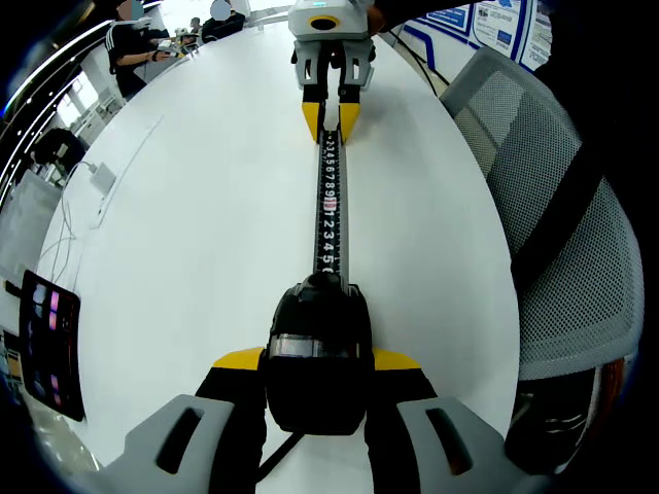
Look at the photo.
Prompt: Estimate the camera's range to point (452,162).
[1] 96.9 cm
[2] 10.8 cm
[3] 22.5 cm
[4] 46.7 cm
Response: 3

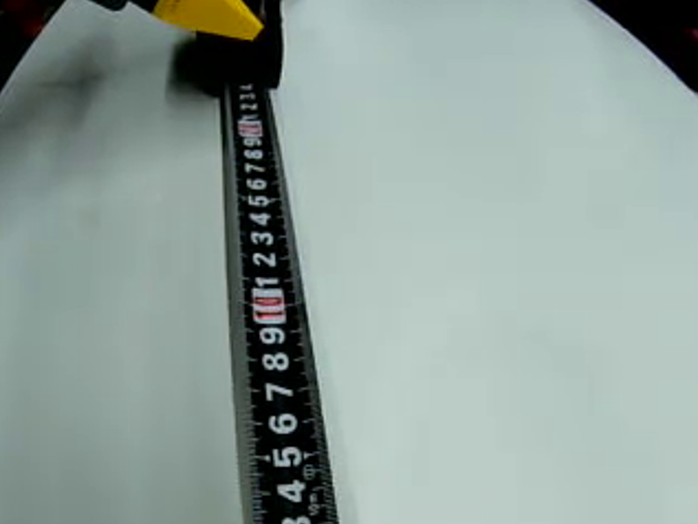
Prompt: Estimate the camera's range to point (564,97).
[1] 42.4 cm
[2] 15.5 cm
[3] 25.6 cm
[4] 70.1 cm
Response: 3

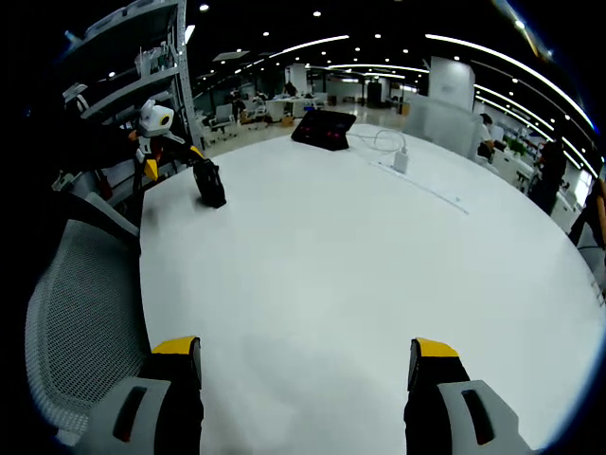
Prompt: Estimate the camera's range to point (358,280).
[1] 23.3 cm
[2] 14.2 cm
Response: 1

